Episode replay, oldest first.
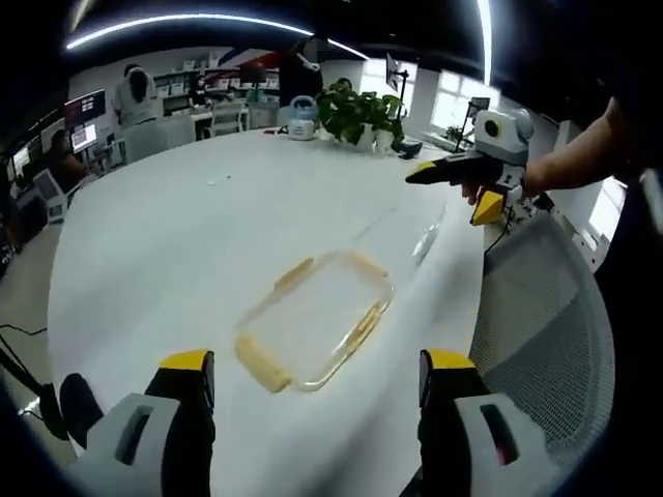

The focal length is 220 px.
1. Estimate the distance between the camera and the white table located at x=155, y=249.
~27.0 centimetres.
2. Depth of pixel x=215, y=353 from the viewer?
~17.6 centimetres.
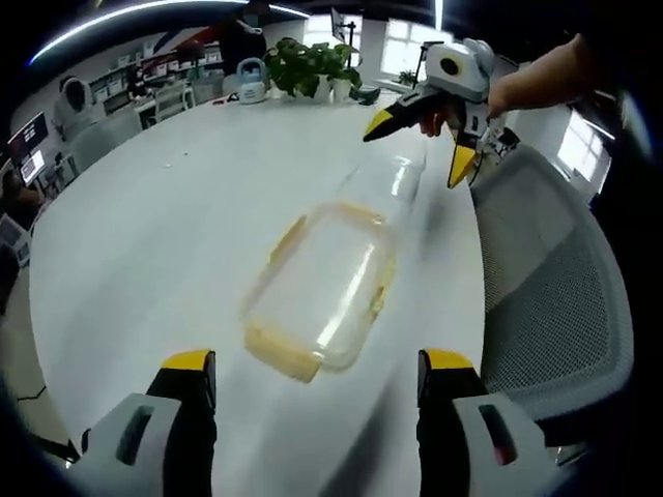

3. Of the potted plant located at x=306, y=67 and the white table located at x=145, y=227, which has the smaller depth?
The white table.
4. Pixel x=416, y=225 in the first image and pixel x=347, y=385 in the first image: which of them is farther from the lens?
Pixel x=416, y=225 in the first image.
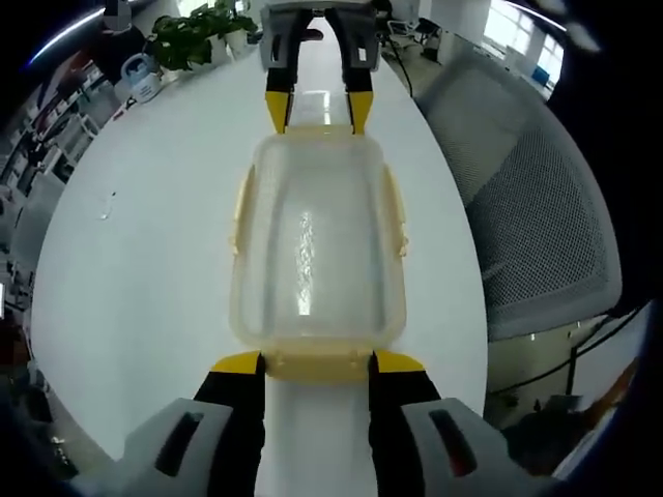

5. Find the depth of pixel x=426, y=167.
~25.5 centimetres.
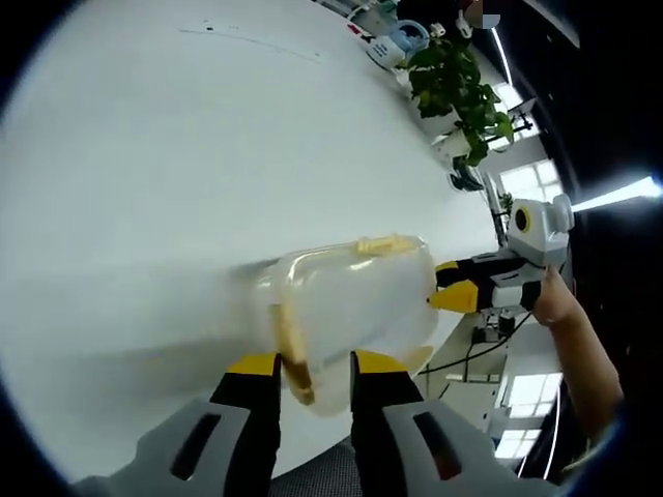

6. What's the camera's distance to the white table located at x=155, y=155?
~12.5 centimetres.
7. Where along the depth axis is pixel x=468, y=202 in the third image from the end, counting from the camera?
~33.3 centimetres.
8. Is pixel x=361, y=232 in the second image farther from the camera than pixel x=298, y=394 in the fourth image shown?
Yes.
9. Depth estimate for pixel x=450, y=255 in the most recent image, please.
~42.9 centimetres.
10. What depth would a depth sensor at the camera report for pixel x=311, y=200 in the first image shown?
~43.5 centimetres.
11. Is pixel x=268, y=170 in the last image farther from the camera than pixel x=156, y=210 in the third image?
No.
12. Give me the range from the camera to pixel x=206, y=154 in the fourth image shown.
~15.4 centimetres.
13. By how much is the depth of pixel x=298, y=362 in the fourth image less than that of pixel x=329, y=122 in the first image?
70.0 centimetres.
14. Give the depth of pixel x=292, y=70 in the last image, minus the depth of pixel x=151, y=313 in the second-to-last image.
4.7 centimetres.
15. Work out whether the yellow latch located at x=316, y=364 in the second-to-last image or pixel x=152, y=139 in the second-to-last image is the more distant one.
Pixel x=152, y=139 in the second-to-last image.
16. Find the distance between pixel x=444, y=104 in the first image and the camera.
~409.1 centimetres.
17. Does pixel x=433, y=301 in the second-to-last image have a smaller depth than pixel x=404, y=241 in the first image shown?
Yes.
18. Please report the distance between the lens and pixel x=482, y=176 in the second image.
~35.6 centimetres.
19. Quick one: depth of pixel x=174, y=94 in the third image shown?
~42.9 centimetres.
